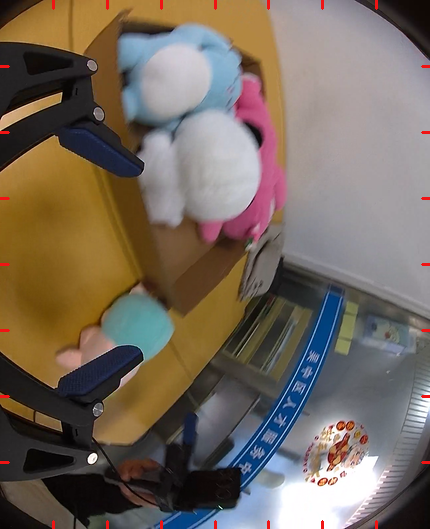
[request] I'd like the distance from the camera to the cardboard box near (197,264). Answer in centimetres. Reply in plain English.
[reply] Seen from the camera, the cardboard box near (197,264) lies at a depth of 44.8 cm.
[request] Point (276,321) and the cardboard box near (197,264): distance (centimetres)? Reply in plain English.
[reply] The direct distance between point (276,321) and the cardboard box near (197,264) works out to 66.9 cm.
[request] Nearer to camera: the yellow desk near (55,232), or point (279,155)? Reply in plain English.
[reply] Of the two, the yellow desk near (55,232) and point (279,155), the one nearest the camera is the yellow desk near (55,232).
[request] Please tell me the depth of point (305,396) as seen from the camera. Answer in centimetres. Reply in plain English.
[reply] Judging by eye, point (305,396) is 61.3 cm from the camera.
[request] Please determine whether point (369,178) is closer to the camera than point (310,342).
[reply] Yep
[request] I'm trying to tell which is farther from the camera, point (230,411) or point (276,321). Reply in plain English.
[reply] As for point (230,411) and point (276,321), the farther away is point (276,321).
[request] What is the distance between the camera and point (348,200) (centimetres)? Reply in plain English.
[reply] The camera sees point (348,200) at a depth of 69.3 cm.
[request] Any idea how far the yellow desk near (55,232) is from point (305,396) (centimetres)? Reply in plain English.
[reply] From the yellow desk near (55,232) to point (305,396) it is 91.9 cm.
